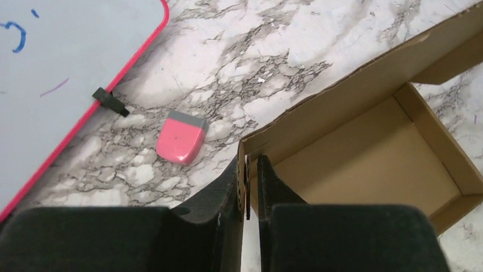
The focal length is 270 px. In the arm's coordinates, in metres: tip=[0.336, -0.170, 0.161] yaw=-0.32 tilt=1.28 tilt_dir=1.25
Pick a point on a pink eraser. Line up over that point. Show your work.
Pink eraser: pixel (185, 128)
Spot straight below the gripper: (258, 199)
Error right in the picture ≈ -0.078 m
Error up in the picture ≈ 0.069 m
Picture right, in the arm's axes = (cos(yaw), sin(yaw)) = (cos(-0.32), sin(-0.32)) = (0.949, -0.315)
Picture up, in the arm's axes = (-sin(yaw), cos(yaw)) = (0.315, 0.949)
Move = error right · picture right + error up · picture up = -0.078 · (0.949, -0.315) + 0.069 · (0.315, 0.949) = (-0.052, 0.090) m
Target = tip + move = (0.336, -0.170) + (-0.052, 0.090) = (0.284, -0.080) m
Distance to move = √((-0.052)² + 0.090²) = 0.104 m
Lined up already (within 0.02 m)? 0.104 ≥ 0.02, so no
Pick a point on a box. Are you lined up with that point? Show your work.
Box: pixel (360, 147)
Spot straight below the gripper: (258, 199)
Error right in the picture ≈ 0.110 m
Error up in the picture ≈ 0.051 m
Picture right, in the arm's axes = (cos(yaw), sin(yaw)) = (cos(-0.32), sin(-0.32)) = (0.949, -0.315)
Picture up, in the arm's axes = (-sin(yaw), cos(yaw)) = (0.315, 0.949)
Move = error right · picture right + error up · picture up = 0.110 · (0.949, -0.315) + 0.051 · (0.315, 0.949) = (0.120, 0.014) m
Target = tip + move = (0.336, -0.170) + (0.120, 0.014) = (0.456, -0.156) m
Distance to move = √(0.120² + 0.014²) = 0.121 m
Lined up (within 0.02 m)? 0.121 ≥ 0.02, so no
